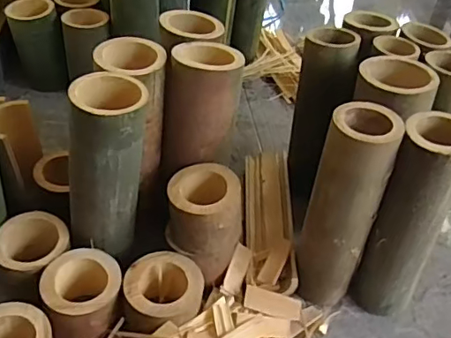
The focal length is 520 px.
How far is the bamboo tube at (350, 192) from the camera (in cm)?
65.2
